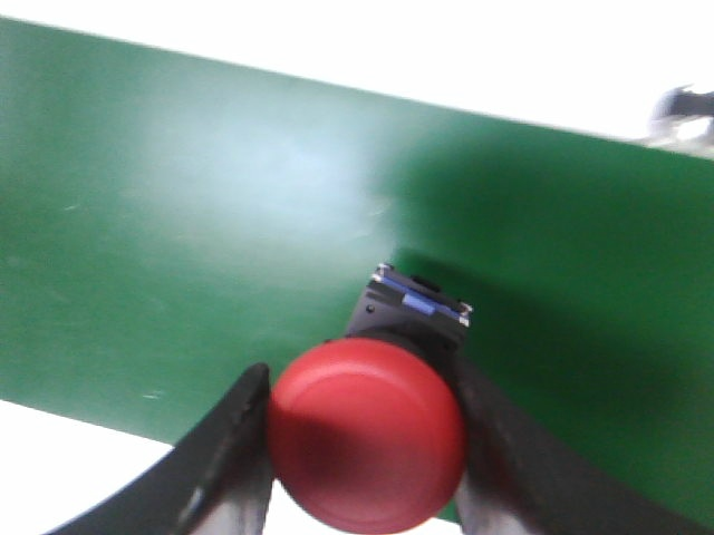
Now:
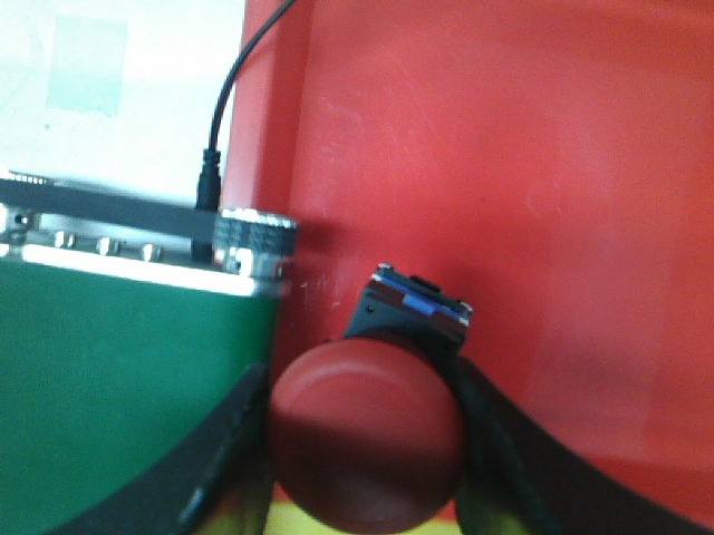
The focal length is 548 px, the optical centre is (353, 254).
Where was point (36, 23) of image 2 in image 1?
out of view
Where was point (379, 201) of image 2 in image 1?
out of view
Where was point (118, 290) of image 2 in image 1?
out of view
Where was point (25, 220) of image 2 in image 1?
out of view
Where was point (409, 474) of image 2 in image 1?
moved
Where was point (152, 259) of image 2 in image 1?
out of view
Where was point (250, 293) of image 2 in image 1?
out of view
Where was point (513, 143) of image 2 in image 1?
out of view
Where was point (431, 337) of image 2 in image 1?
moved
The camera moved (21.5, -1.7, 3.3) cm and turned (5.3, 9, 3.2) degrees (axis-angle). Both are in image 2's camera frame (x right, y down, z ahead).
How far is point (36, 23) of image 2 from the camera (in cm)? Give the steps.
Match in image 1: out of view, so can't triangulate
Depth by eye ≈ 24.0 cm
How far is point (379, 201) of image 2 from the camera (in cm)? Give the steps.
Match in image 1: out of view, so can't triangulate
Depth by eye ≈ 24.6 cm
